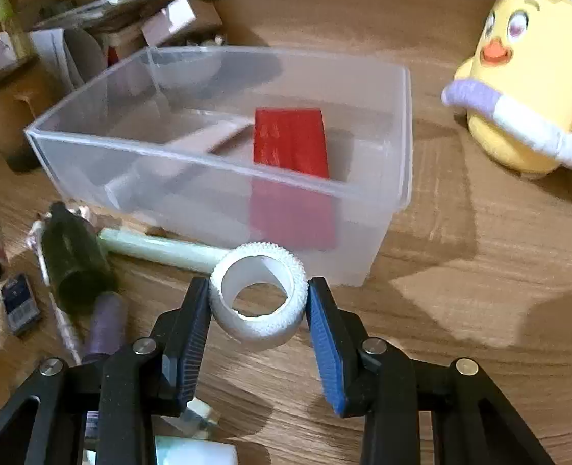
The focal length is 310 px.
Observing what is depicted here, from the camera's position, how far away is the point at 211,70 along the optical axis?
0.864 ft

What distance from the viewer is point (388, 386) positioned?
66 millimetres

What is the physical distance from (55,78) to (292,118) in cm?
28.1

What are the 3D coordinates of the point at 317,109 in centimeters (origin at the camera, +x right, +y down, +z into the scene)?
(2.8, -10.0, 24.6)

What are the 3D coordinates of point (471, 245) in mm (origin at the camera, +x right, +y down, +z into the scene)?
(130, 11, 193)

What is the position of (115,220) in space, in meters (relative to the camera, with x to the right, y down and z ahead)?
(-0.129, -0.008, 0.214)

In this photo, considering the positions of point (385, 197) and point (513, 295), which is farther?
point (513, 295)

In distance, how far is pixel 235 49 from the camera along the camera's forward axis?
0.788ft

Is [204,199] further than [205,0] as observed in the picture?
No

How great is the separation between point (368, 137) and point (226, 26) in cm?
24.2

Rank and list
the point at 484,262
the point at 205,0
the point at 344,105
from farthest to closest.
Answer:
the point at 205,0 > the point at 344,105 > the point at 484,262

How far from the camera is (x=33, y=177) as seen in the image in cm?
25.6

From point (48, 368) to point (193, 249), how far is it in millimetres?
122

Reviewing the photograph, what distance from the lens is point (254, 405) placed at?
13.5 centimetres

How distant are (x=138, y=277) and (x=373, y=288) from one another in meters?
0.143

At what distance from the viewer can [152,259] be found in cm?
18.3

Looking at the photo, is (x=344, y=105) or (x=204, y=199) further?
(x=344, y=105)

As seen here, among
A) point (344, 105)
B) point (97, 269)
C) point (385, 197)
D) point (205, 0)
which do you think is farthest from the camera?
point (205, 0)

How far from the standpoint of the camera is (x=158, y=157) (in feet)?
0.472

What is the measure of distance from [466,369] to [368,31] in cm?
35.7

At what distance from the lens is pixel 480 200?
221mm

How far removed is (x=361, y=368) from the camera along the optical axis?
0.077 metres

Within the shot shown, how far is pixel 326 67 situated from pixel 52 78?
0.307 metres
